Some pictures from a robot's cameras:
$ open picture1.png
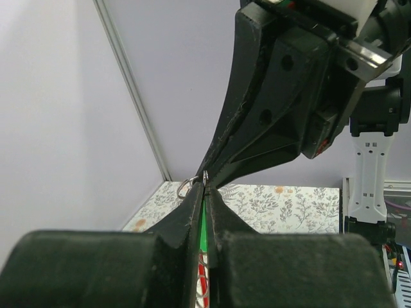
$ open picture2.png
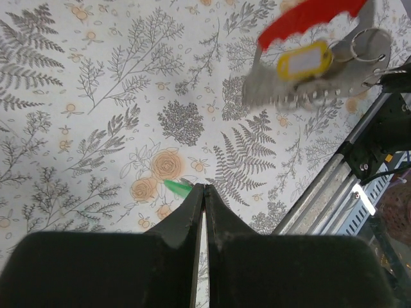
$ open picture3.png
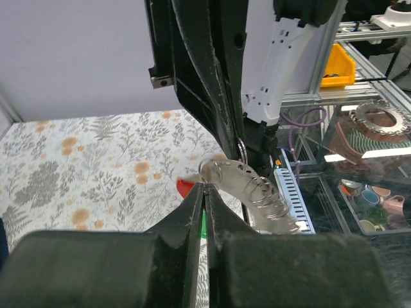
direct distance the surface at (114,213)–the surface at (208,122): 44.6 cm
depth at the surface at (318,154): 65.8 cm
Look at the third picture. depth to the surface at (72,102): 83.5 cm
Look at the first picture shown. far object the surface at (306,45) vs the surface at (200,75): The surface at (200,75)
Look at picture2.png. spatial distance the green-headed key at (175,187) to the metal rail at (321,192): 25.0 cm
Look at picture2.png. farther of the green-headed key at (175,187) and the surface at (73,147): The green-headed key at (175,187)
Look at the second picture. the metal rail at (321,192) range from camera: 41.3 cm
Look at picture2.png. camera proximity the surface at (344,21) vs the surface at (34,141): The surface at (34,141)
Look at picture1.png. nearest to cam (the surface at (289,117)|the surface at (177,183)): The surface at (289,117)
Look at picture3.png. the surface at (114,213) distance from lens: 56.1 cm
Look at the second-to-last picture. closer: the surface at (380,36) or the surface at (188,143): The surface at (380,36)
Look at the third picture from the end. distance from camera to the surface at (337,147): 80.7 cm
